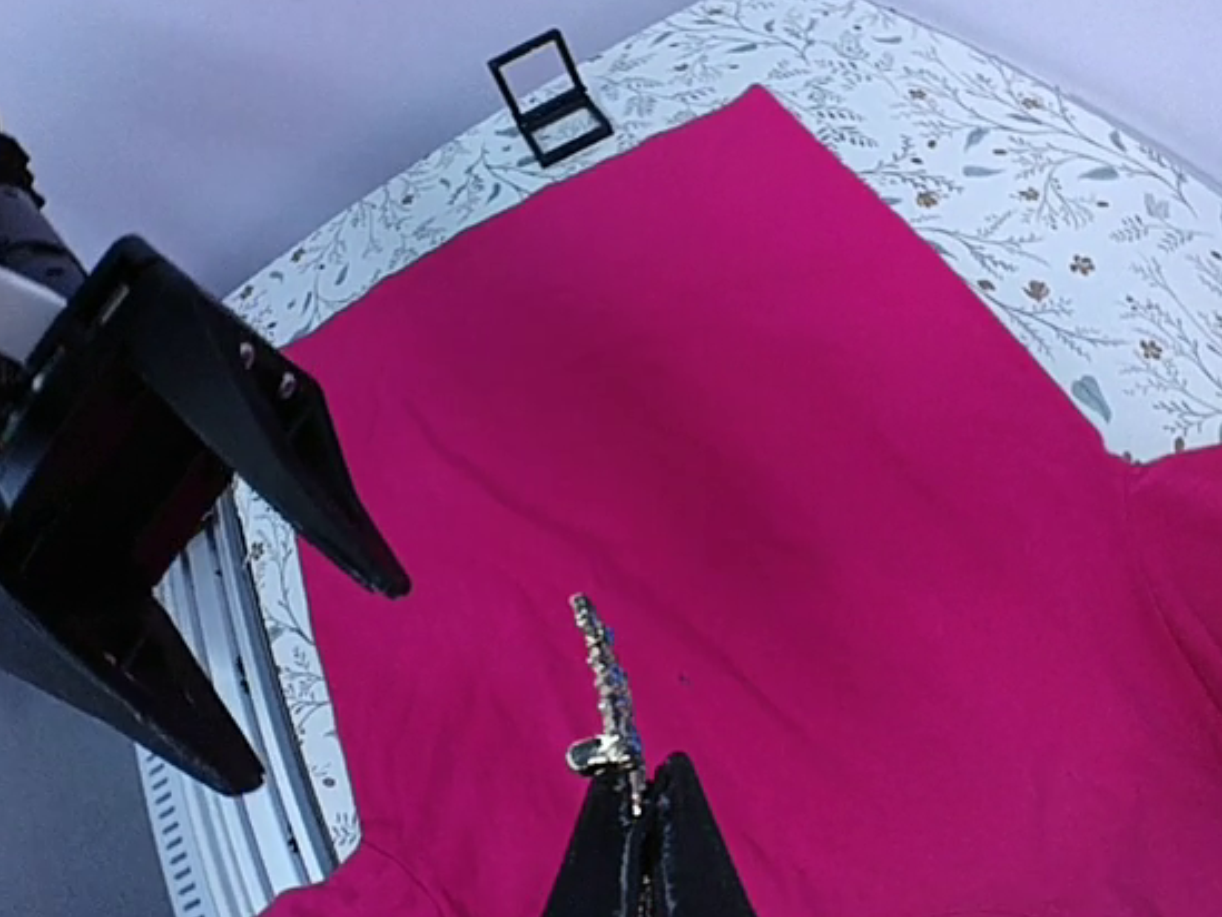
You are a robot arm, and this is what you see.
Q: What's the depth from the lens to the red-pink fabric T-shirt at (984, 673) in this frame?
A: 30.9cm.
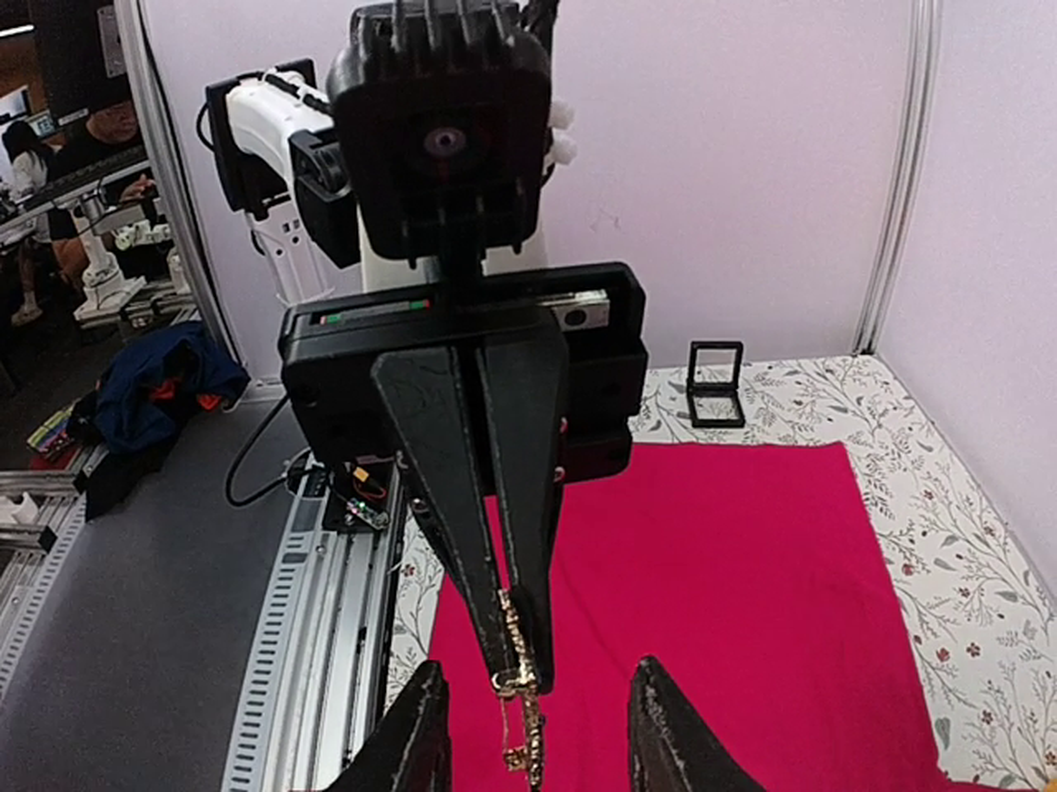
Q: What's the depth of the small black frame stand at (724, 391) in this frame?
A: 72.5cm.
